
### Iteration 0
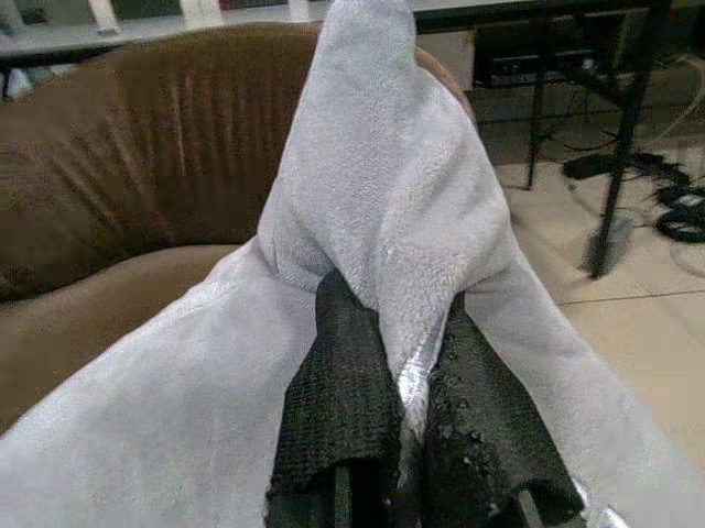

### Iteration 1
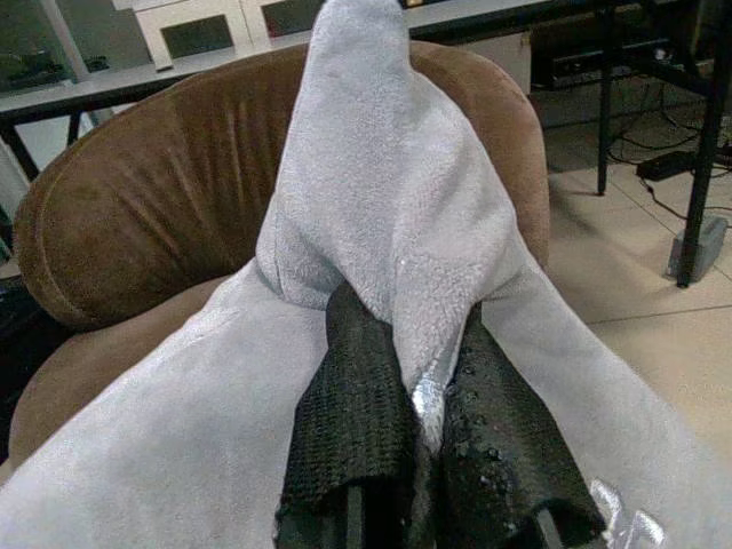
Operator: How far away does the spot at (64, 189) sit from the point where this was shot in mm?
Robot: 789
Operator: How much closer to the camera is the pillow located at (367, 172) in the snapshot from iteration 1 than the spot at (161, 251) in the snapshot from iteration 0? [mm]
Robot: 778
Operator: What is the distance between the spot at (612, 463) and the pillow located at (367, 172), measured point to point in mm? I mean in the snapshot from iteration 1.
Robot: 81
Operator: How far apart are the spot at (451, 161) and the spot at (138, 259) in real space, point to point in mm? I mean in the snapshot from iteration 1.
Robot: 853
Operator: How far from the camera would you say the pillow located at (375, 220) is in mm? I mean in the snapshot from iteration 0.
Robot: 88
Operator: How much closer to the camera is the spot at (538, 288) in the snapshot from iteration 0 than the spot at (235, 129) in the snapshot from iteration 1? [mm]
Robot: 732
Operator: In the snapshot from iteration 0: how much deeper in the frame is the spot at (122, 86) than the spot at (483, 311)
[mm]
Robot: 711
